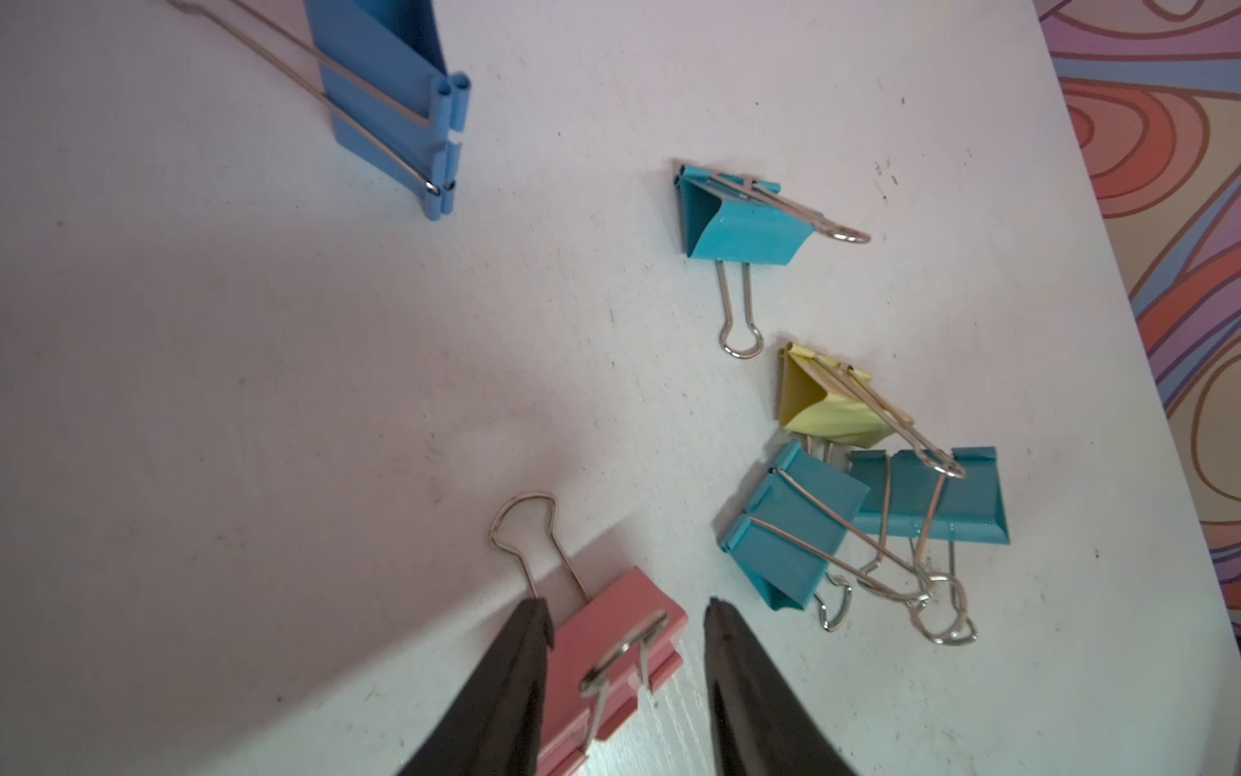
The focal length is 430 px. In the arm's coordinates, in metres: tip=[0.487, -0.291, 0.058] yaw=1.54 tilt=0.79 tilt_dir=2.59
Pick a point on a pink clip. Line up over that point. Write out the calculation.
Pink clip: pixel (604, 664)
Going straight down, the gripper lands at: (561, 584)
Error right in the image ≈ 0.002 m
Error up in the image ≈ -0.013 m
Image right, in the arm's axes = (cos(yaw), sin(yaw)) = (cos(1.54), sin(1.54)) = (0.031, 1.000)
Image up, in the arm's axes = (-sin(yaw), cos(yaw)) = (-1.000, 0.031)
Move = error right · image right + error up · image up = 0.002 · (0.031, 1.000) + (-0.013) · (-1.000, 0.031) = (0.013, 0.002) m
New position = tip + move = (0.487, -0.291) + (0.013, 0.002) = (0.500, -0.289) m
Length of the move = √(0.013² + 0.002²) = 0.013 m
Lined up to begin with (within 0.02 m)? 0.013 < 0.02, so yes
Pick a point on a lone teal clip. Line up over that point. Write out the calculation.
Lone teal clip: pixel (742, 224)
Going straight down, the gripper lands at: (561, 584)
Error right in the image ≈ 0.057 m
Error up in the image ≈ 0.114 m
Image right, in the arm's axes = (cos(yaw), sin(yaw)) = (cos(1.54), sin(1.54)) = (0.031, 1.000)
Image up, in the arm's axes = (-sin(yaw), cos(yaw)) = (-1.000, 0.031)
Move = error right · image right + error up · image up = 0.057 · (0.031, 1.000) + 0.114 · (-1.000, 0.031) = (-0.112, 0.061) m
New position = tip + move = (0.487, -0.291) + (-0.112, 0.061) = (0.375, -0.230) m
Length of the move = √((-0.112)² + 0.061²) = 0.128 m
Lined up to begin with (within 0.02 m)? 0.128 ≥ 0.02, so no
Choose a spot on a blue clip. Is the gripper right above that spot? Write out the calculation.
Blue clip: pixel (381, 86)
Going straight down, the gripper lands at: (561, 584)
Error right in the image ≈ -0.057 m
Error up in the image ≈ 0.107 m
Image right, in the arm's axes = (cos(yaw), sin(yaw)) = (cos(1.54), sin(1.54)) = (0.031, 1.000)
Image up, in the arm's axes = (-sin(yaw), cos(yaw)) = (-1.000, 0.031)
Move = error right · image right + error up · image up = -0.057 · (0.031, 1.000) + 0.107 · (-1.000, 0.031) = (-0.109, -0.054) m
New position = tip + move = (0.487, -0.291) + (-0.109, -0.054) = (0.378, -0.345) m
Length of the move = √((-0.109)² + (-0.054)²) = 0.122 m
Lined up (within 0.02 m)? 0.122 ≥ 0.02, so no
